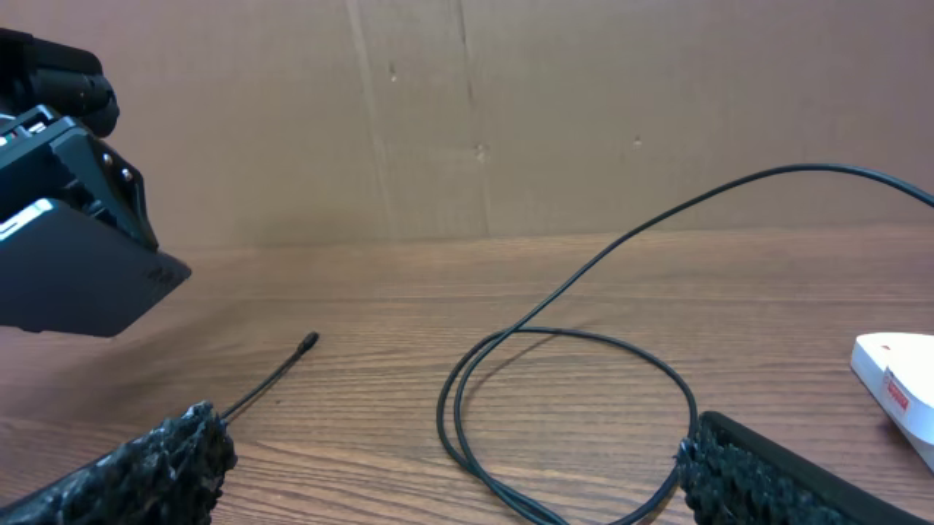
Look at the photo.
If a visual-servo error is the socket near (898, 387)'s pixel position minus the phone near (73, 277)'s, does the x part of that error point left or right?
Right.

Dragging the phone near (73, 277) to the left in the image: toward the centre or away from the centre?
Away from the centre.

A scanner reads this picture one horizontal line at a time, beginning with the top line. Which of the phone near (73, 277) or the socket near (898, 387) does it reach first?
The phone.

